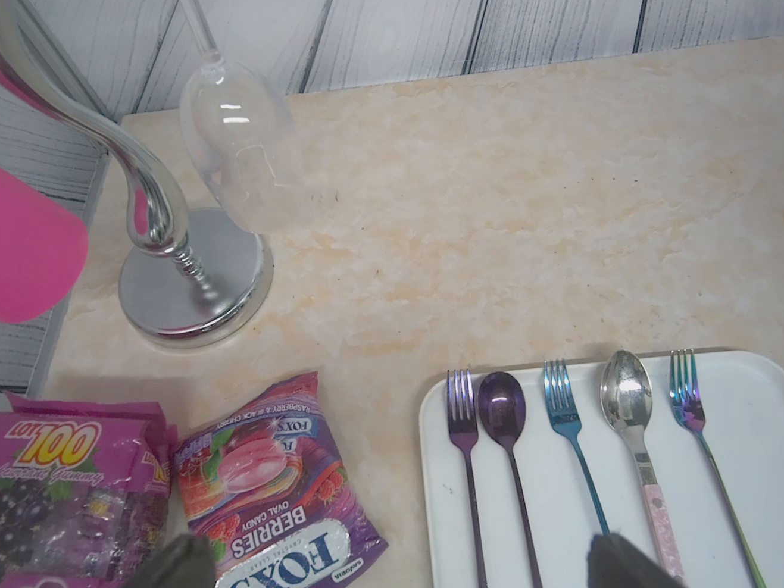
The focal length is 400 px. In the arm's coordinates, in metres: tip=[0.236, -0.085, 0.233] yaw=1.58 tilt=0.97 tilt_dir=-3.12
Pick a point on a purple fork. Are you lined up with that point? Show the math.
Purple fork: pixel (461, 395)
Where the gripper would land if lowered vertically: (392, 549)
Offset right in the picture ≈ 0.058 m
Offset up in the picture ≈ 0.101 m
Picture right, in the arm's axes = (cos(yaw), sin(yaw)) = (cos(1.58), sin(1.58)) = (-0.009, 1.000)
Picture up, in the arm's axes = (-sin(yaw), cos(yaw)) = (-1.000, -0.009)
Move = offset right × picture right + offset up × picture up = 0.058 × (-0.009, 1.000) + 0.101 × (-1.000, -0.009) = (-0.102, 0.057) m
Goal = tip + move = (0.236, -0.085) + (-0.102, 0.057) = (0.134, -0.028) m
Length of the move = √((-0.102)² + 0.057²) = 0.117 m
Lined up (within 0.02 m)? 0.117 ≥ 0.02, so no
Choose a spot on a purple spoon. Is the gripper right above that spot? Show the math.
Purple spoon: pixel (500, 393)
Where the gripper would land if lowered vertically: (392, 549)
Offset right in the picture ≈ 0.088 m
Offset up in the picture ≈ 0.101 m
Picture right, in the arm's axes = (cos(yaw), sin(yaw)) = (cos(1.58), sin(1.58)) = (-0.009, 1.000)
Picture up, in the arm's axes = (-sin(yaw), cos(yaw)) = (-1.000, -0.009)
Move = offset right × picture right + offset up × picture up = 0.088 × (-0.009, 1.000) + 0.101 × (-1.000, -0.009) = (-0.102, 0.087) m
Goal = tip + move = (0.236, -0.085) + (-0.102, 0.087) = (0.134, 0.002) m
Length of the move = √((-0.102)² + 0.087²) = 0.134 m
Lined up (within 0.02 m)? 0.134 ≥ 0.02, so no
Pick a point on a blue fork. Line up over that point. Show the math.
Blue fork: pixel (556, 380)
Where the gripper would land if lowered vertically: (392, 549)
Offset right in the picture ≈ 0.137 m
Offset up in the picture ≈ 0.113 m
Picture right, in the arm's axes = (cos(yaw), sin(yaw)) = (cos(1.58), sin(1.58)) = (-0.009, 1.000)
Picture up, in the arm's axes = (-sin(yaw), cos(yaw)) = (-1.000, -0.009)
Move = offset right × picture right + offset up × picture up = 0.137 × (-0.009, 1.000) + 0.113 × (-1.000, -0.009) = (-0.114, 0.136) m
Goal = tip + move = (0.236, -0.085) + (-0.114, 0.136) = (0.122, 0.051) m
Length of the move = √((-0.114)² + 0.136²) = 0.177 m
Lined up before the move (within 0.02 m)? 0.177 ≥ 0.02, so no
